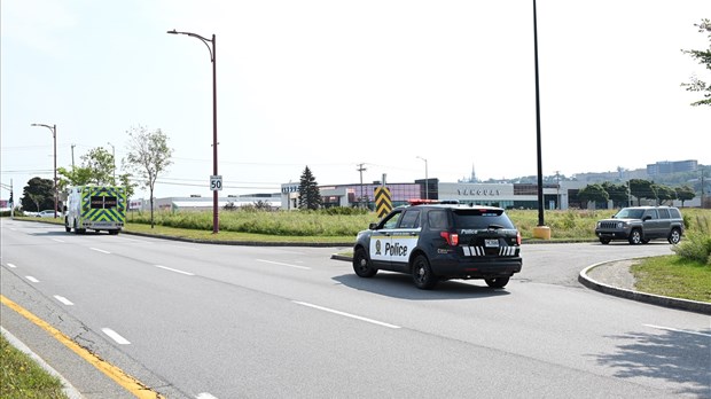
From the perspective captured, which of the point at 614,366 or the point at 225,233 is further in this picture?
the point at 225,233

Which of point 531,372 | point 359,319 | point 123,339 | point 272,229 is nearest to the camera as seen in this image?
point 531,372

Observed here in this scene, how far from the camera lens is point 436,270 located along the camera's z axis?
13062 mm

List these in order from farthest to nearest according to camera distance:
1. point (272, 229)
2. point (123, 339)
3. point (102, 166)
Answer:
point (102, 166) > point (272, 229) > point (123, 339)

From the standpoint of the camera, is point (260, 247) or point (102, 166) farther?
point (102, 166)

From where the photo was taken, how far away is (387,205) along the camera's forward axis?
22922 mm

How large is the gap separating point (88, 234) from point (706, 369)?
4061 cm

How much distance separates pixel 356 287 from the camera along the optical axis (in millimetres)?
13805

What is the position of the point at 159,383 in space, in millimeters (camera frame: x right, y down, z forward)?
(-1809, 1703, 6227)

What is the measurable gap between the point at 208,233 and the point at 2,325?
27.4 meters

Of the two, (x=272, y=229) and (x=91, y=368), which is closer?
(x=91, y=368)

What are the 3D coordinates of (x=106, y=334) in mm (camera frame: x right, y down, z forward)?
(-3199, 1728, 8633)

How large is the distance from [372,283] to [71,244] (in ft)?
64.0

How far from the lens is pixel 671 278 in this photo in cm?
1406

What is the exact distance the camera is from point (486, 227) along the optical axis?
13.3 m

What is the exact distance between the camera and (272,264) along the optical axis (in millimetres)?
19250

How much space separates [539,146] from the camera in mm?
29031

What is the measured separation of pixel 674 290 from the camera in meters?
12.4

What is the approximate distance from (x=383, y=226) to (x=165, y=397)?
9.57 metres

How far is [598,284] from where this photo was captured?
13.7m

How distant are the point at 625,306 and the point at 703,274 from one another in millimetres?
3874

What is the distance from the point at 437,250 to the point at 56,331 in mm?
7007

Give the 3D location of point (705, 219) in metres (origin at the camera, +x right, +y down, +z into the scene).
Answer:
(13.70, 0.78, 26.31)
